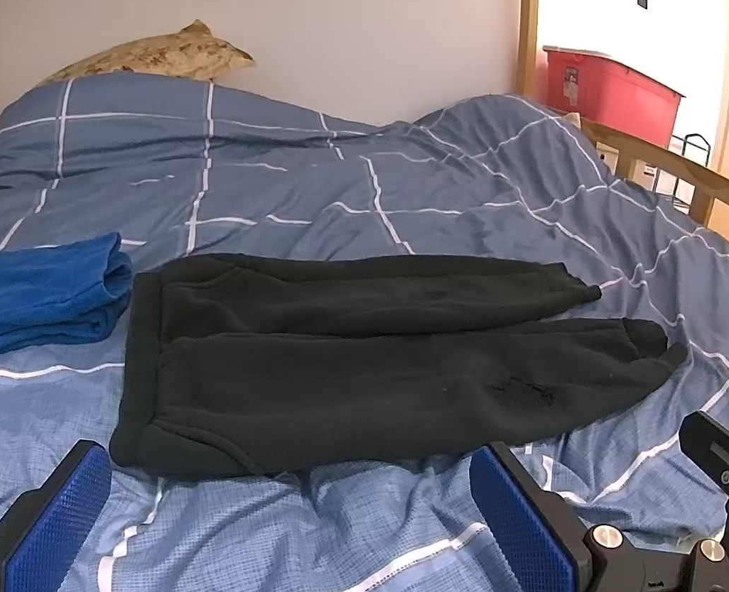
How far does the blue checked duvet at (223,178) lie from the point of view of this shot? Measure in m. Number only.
0.736

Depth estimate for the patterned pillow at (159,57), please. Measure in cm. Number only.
84.3

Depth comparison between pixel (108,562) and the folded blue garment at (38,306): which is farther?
folded blue garment at (38,306)

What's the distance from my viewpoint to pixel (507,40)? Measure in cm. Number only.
134.4

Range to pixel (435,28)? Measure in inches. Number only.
50.0

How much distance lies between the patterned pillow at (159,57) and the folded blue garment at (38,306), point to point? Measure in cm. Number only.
79.1

